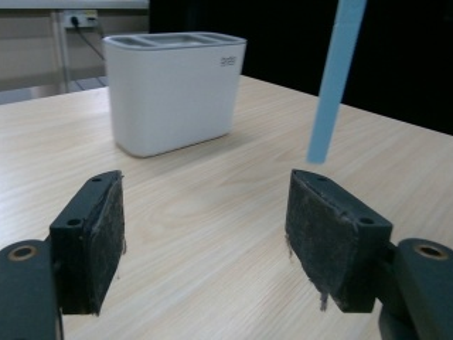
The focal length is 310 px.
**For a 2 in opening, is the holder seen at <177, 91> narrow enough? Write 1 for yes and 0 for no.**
0

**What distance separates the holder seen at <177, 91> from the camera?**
It's roughly 0.307 m from the lens.

